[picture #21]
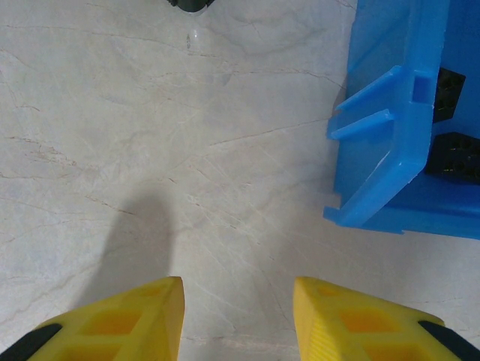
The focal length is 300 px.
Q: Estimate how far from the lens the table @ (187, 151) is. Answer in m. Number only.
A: 0.228
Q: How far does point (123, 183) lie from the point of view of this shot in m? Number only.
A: 0.227
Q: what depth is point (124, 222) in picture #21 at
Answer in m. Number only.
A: 0.228
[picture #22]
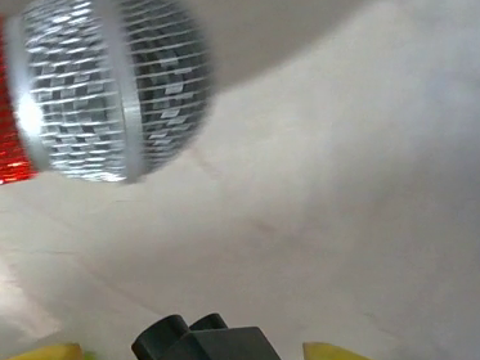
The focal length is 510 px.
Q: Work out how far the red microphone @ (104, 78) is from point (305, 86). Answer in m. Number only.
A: 0.089
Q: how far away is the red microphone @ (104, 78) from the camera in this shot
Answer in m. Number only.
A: 0.100
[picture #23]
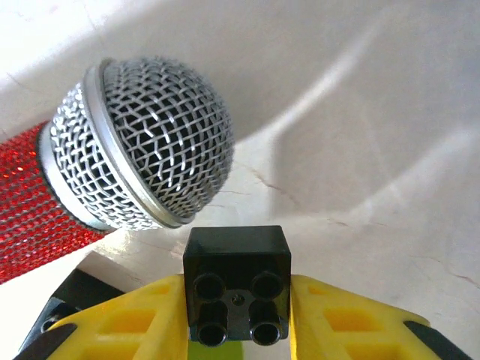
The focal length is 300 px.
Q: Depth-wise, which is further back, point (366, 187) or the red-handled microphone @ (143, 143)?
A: point (366, 187)
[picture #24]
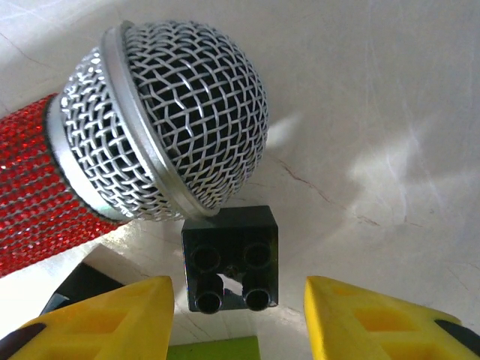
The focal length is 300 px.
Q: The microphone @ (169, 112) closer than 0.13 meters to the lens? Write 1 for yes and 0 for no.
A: 1
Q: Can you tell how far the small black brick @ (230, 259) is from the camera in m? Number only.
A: 0.090
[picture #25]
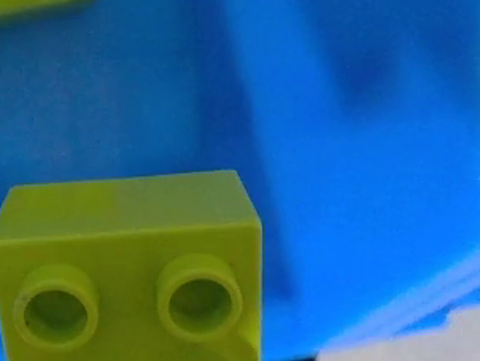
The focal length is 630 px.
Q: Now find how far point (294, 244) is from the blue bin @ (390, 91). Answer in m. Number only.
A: 0.050
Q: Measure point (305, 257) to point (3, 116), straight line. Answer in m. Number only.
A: 0.095
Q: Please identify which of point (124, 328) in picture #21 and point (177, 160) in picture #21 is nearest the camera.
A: point (124, 328) in picture #21
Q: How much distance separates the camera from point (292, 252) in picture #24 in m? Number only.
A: 0.119
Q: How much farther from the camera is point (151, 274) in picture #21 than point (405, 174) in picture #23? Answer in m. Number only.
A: 0.105
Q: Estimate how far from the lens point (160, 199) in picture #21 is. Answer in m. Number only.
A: 0.228
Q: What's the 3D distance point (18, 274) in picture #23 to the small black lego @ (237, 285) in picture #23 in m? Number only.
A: 0.067
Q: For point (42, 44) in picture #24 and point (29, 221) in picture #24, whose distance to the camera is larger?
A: point (42, 44) in picture #24
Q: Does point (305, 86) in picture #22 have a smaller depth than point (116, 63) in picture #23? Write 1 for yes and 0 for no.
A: 0
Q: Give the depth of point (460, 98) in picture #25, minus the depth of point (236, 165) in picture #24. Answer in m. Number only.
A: 0.054
